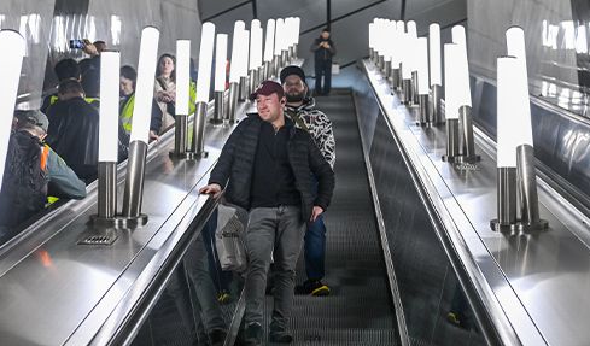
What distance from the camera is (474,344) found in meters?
3.77

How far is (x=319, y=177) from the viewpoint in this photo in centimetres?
667

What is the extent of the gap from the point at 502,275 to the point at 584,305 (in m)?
0.49

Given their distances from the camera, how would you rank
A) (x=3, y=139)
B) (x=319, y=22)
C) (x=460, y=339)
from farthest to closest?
1. (x=319, y=22)
2. (x=460, y=339)
3. (x=3, y=139)

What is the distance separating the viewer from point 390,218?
8564 millimetres

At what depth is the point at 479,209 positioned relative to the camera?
19.6ft

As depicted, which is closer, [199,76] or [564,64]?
[199,76]

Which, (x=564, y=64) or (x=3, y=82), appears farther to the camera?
(x=564, y=64)

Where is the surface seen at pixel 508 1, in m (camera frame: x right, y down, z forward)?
(4.03, -3.23, 20.71)

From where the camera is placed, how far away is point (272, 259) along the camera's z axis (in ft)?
24.4

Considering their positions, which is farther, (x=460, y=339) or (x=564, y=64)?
(x=564, y=64)

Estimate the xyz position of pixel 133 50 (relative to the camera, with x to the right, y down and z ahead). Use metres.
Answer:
(-2.61, -1.99, 17.87)

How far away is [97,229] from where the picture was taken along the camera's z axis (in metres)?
5.59

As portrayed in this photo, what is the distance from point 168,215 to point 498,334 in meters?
3.10

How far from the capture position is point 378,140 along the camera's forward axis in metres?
11.6

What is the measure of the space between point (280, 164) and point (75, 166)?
80.4 inches

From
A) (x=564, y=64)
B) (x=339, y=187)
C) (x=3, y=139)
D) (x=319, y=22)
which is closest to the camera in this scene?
(x=3, y=139)

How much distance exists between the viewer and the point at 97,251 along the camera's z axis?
5.07 metres

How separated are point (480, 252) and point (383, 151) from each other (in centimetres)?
577

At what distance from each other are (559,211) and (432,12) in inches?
962

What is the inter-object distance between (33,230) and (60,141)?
3.05 meters

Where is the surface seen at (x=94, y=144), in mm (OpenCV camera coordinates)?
(-1519, -219, 8401)

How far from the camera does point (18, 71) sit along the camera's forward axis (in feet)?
10.5
